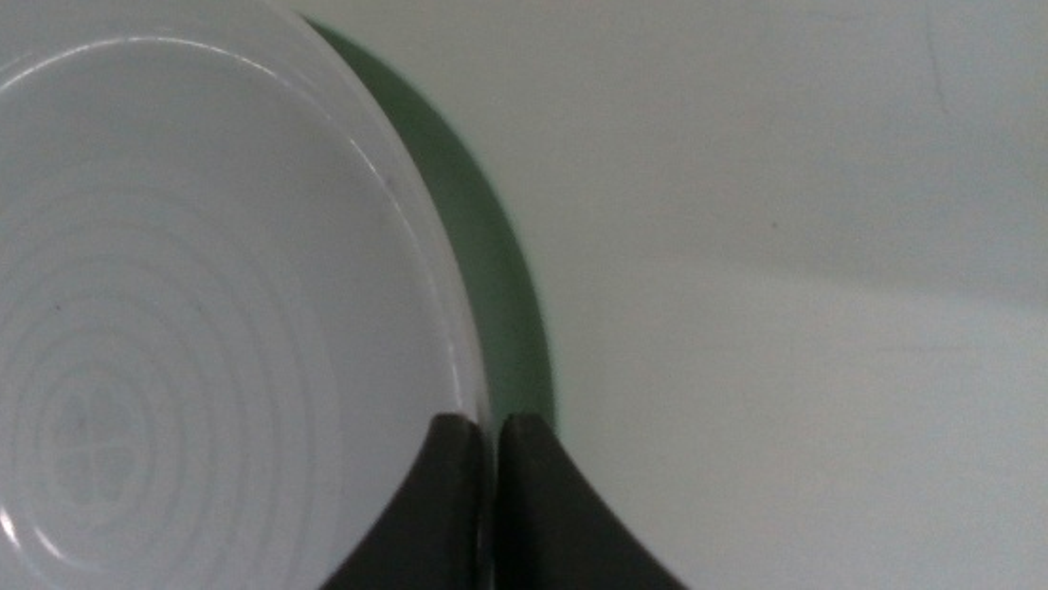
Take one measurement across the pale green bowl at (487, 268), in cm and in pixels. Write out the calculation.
Real size ≈ 8.8 cm
Edge pixels: (380, 59), (549, 419)
Size in the image = √((549 − 380)² + (419 − 59)²) = 398 px
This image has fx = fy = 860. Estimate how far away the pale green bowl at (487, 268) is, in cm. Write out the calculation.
Distance = focal length × real size ÷ size in the image = 860 × 8.8 ÷ 398 = 19.0 cm
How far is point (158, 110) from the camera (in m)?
0.18
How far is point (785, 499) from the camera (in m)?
0.16
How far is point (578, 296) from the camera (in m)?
0.17
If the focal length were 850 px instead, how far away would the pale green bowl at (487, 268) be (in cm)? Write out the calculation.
Distance = focal length × real size ÷ size in the image = 850 × 8.8 ÷ 398 = 18.8 cm
